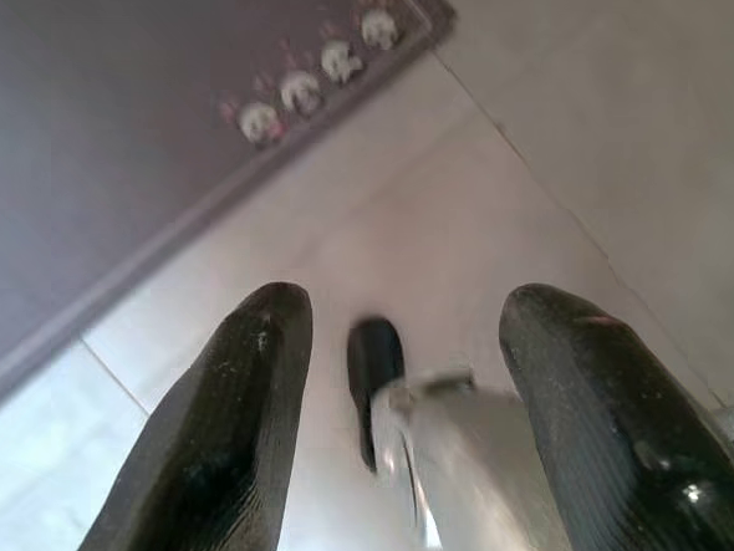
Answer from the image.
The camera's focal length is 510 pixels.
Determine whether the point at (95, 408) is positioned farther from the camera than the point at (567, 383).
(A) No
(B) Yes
(B) Yes
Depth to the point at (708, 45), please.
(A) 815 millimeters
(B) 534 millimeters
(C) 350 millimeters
(A) 815 millimeters
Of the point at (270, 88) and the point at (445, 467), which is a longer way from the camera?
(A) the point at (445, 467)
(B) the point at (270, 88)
(B) the point at (270, 88)
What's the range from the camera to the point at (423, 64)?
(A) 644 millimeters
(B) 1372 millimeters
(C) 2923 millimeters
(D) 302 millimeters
(A) 644 millimeters
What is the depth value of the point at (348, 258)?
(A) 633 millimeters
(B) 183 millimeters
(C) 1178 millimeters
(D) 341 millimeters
(A) 633 millimeters
